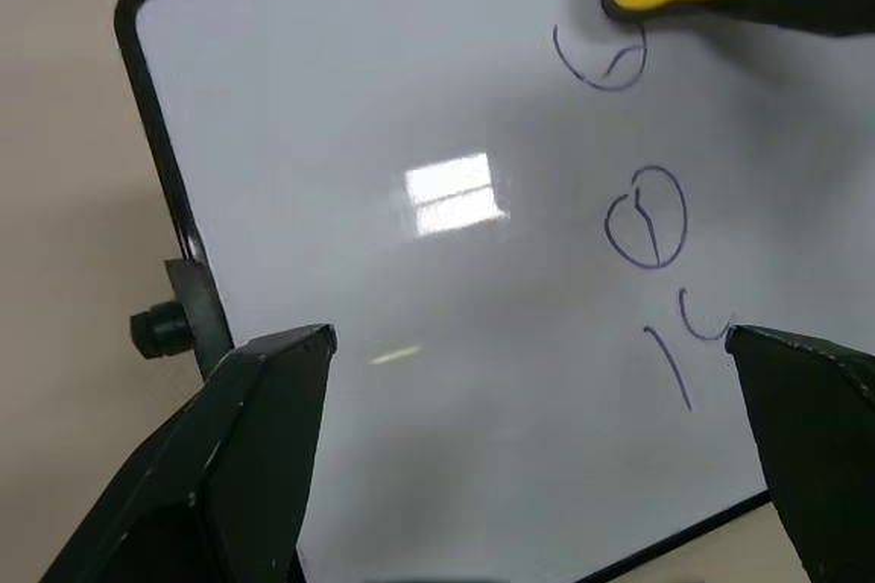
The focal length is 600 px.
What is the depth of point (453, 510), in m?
0.17
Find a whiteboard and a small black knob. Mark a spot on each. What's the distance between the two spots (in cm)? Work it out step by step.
Whiteboard: at (524, 196), depth ≈ 18.1 cm
Small black knob: at (160, 330), depth ≈ 14.4 cm
Difference across the image ≈ 9.8 cm
Depth difference = 18.1 − 14.4 = 3.7 cm
Distance = √(difference across the image² + depth difference²) = √(9.8² + 3.7²) = 10.5 cm
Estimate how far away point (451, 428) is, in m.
0.17
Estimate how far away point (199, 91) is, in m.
0.15
